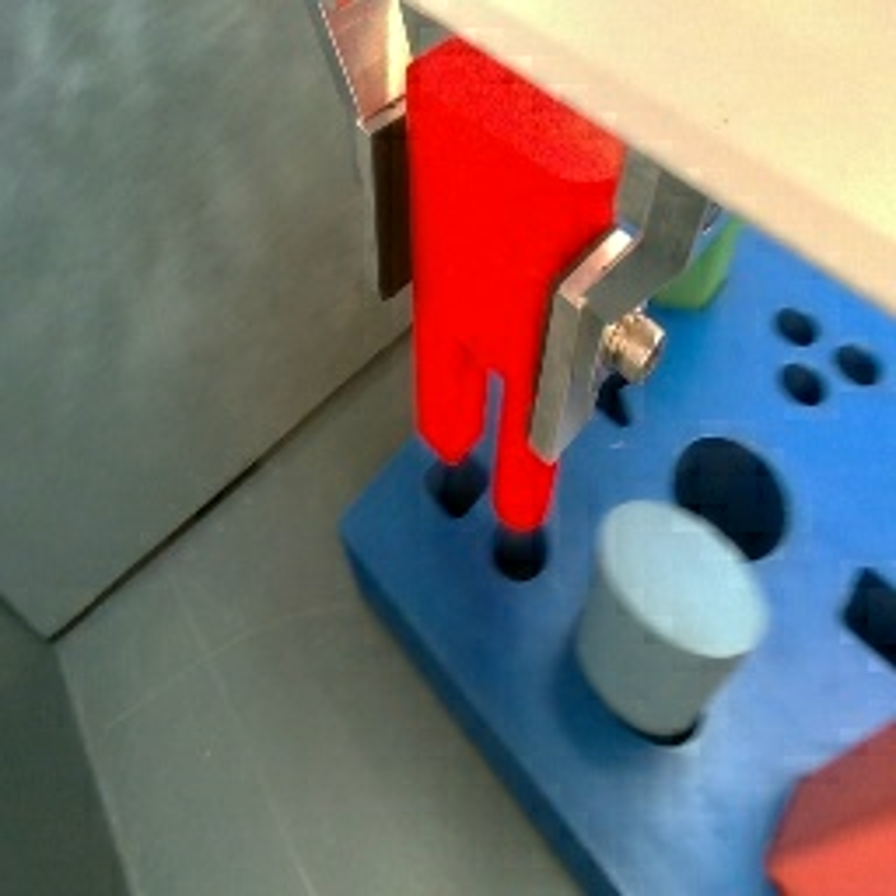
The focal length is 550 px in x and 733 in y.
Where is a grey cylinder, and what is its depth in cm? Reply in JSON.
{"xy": [673, 603], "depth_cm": 14.0}
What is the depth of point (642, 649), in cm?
14.6
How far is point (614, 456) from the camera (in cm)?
22.1
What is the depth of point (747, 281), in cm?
25.9
